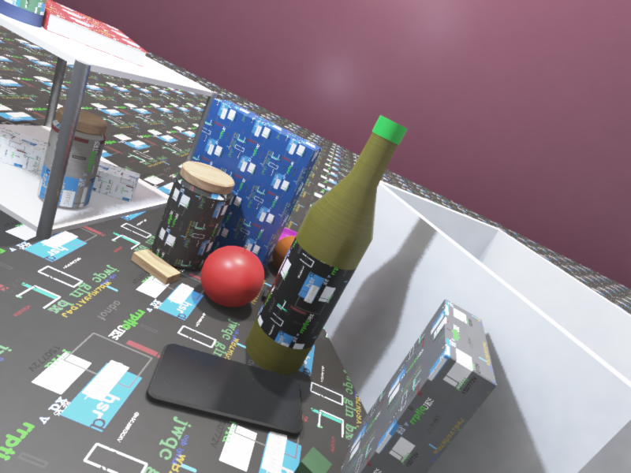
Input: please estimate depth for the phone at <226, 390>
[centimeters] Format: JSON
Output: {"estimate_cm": 38.1}
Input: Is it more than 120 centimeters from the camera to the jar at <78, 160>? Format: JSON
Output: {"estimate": false}
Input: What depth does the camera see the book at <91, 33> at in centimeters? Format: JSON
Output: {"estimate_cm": 50.0}
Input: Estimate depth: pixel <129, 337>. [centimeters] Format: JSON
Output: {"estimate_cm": 39.8}
